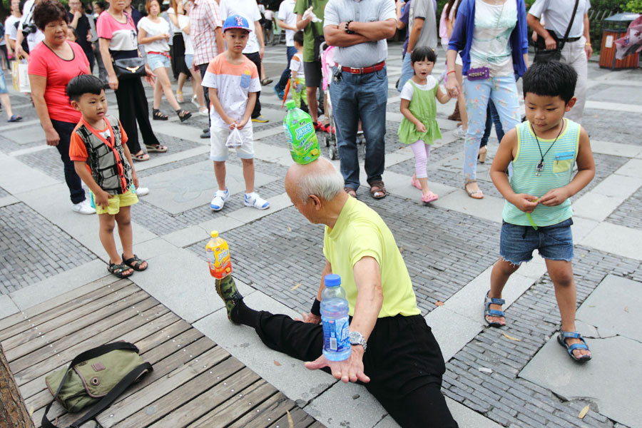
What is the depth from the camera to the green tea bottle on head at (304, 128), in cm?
237.7
